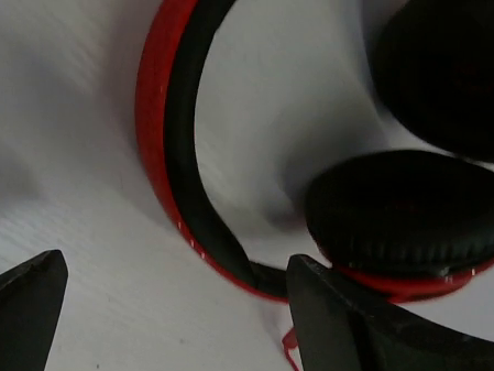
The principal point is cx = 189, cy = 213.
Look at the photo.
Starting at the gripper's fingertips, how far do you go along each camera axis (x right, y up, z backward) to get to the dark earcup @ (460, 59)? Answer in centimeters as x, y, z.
(11.9, 8.1, -2.9)
